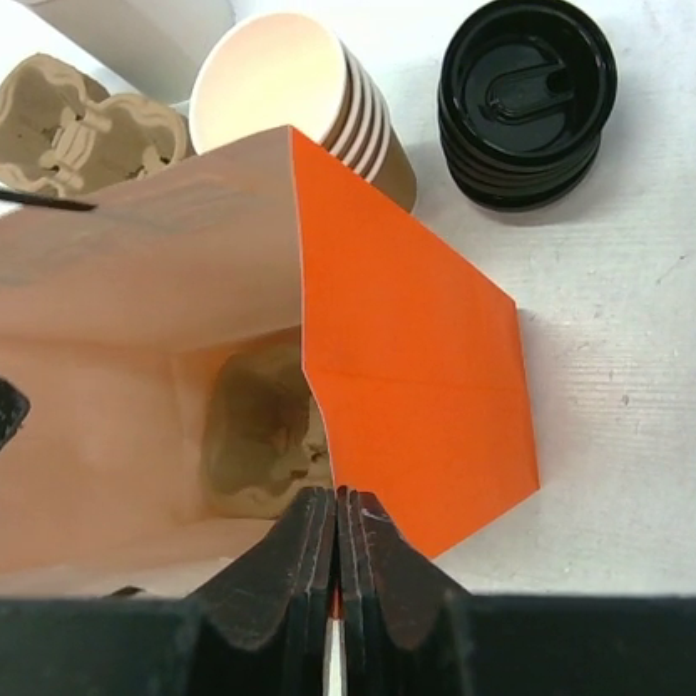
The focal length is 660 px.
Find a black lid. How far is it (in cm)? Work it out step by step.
Pixel: (531, 76)
Opposite edges: (449, 48), (608, 112)
Apparent size = sqrt((608 - 449)^2 + (112 - 48)^2) = 171 px
Actual size: about 8.7 cm
Distance = focal length * actual size / apparent size = 660 * 8.7 / 171 = 33.6 cm
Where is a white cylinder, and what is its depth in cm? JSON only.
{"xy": [154, 39], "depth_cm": 47.5}
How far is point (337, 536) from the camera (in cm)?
11.7
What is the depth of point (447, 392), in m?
0.241
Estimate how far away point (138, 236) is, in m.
0.244
